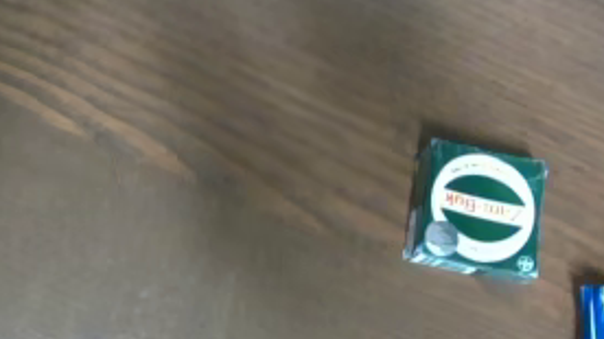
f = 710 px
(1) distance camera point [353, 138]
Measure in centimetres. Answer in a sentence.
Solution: Point [353, 138] sits 39.8 centimetres from the camera.
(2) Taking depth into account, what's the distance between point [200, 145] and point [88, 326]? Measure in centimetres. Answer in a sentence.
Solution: The distance of point [200, 145] from point [88, 326] is about 11.0 centimetres.
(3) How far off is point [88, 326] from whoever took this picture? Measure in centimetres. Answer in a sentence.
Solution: The z-distance from the camera to point [88, 326] is 34.6 centimetres.
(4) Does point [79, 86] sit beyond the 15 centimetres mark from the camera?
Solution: Yep
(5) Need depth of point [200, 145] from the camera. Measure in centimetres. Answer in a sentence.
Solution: The range from the camera to point [200, 145] is 38.2 centimetres.
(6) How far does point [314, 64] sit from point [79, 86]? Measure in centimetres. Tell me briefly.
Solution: Straight-line distance, point [79, 86] to point [314, 64]: 13.1 centimetres.
